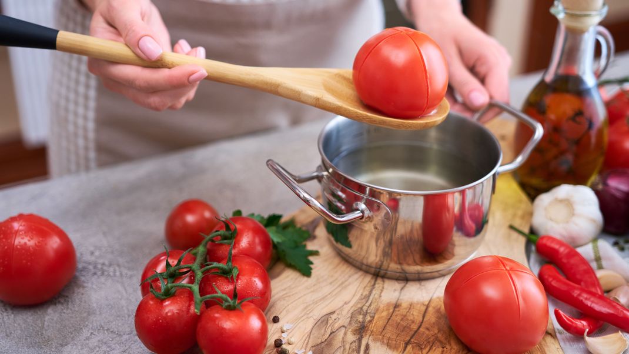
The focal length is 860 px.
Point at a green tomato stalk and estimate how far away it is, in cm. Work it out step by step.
Pixel: (201, 271)
Edge pixels: (156, 297), (233, 250)
Apparent size = √((233 - 156)² + (297 - 250)²) = 90 px
True size ≈ 6.6 cm
Distance = focal length · true size / apparent size = 860 · 6.6 / 90 = 63.1 cm
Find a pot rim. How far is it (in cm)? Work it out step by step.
Pixel: (405, 191)
Edge pixels: (322, 159), (497, 168)
Apparent size = √((497 - 322)² + (168 - 159)²) = 175 px
True size ≈ 14.2 cm
Distance = focal length · true size / apparent size = 860 · 14.2 / 175 = 69.8 cm
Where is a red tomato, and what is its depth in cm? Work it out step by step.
Pixel: (401, 72)
Edge pixels: (356, 56), (447, 89)
Apparent size = √((447 - 356)² + (89 - 56)²) = 97 px
True size ≈ 7.5 cm
Distance = focal length · true size / apparent size = 860 · 7.5 / 97 = 66.5 cm
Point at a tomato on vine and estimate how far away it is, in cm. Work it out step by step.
Pixel: (244, 280)
Edge pixels: (203, 277), (270, 284)
Apparent size = √((270 - 203)² + (284 - 277)²) = 67 px
True size ≈ 5.1 cm
Distance = focal length · true size / apparent size = 860 · 5.1 / 67 = 65.5 cm
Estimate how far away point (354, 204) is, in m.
0.67
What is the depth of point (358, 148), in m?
0.80
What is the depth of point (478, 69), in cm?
85.1
